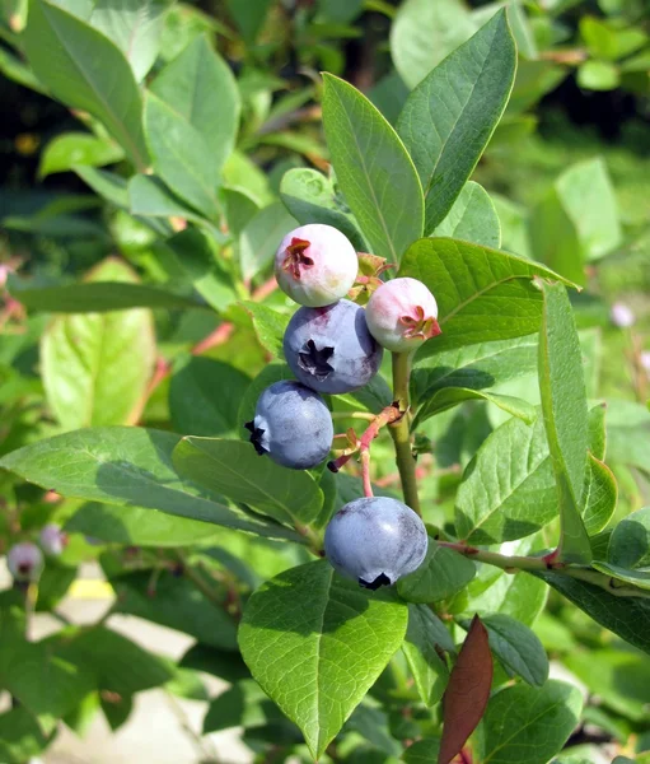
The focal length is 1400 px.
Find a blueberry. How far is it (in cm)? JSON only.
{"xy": [375, 541], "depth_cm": 19.9}
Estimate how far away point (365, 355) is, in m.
0.203
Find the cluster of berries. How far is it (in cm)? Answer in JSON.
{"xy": [338, 369], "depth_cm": 20.2}
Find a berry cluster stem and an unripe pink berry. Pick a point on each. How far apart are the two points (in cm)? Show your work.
Berry cluster stem: pixel (405, 431), depth ~ 21.9 cm
Unripe pink berry: pixel (316, 265), depth ~ 19.7 cm
Difference in the image plane ~ 2.8 cm
Depth difference = 21.9 - 19.7 = 2.2 cm
Distance = sqrt(difference in the image plane**2 + depth difference**2) = sqrt(2.8**2 + 2.2**2) = 3.6 cm
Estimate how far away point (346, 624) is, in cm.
22.0
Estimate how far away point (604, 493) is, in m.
0.225
